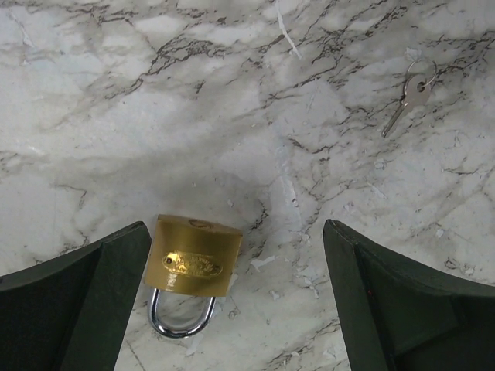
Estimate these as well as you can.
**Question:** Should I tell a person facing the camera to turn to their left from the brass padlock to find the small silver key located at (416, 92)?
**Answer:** yes

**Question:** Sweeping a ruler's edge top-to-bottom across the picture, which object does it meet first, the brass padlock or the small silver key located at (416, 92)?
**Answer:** the small silver key

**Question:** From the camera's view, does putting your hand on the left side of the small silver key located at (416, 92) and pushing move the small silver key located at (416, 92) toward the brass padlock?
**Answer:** no

